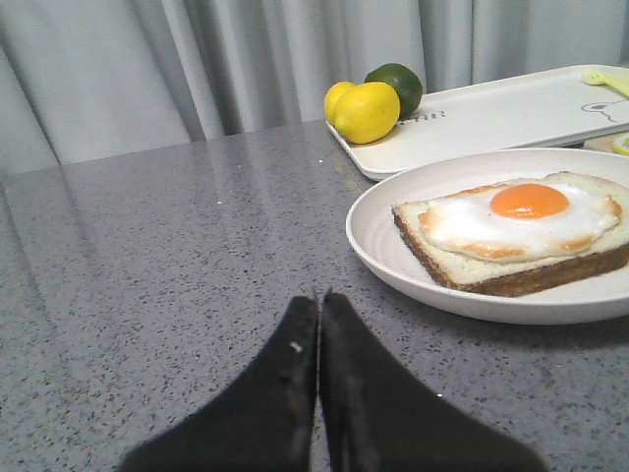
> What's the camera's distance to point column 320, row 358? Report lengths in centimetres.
10.2 cm
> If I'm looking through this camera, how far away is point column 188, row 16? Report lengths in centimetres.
61.9 cm
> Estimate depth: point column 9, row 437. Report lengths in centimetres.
22.1 cm
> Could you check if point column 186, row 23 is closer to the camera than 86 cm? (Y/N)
Y
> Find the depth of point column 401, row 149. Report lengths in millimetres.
497 mm
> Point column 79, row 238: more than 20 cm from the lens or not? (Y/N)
Y
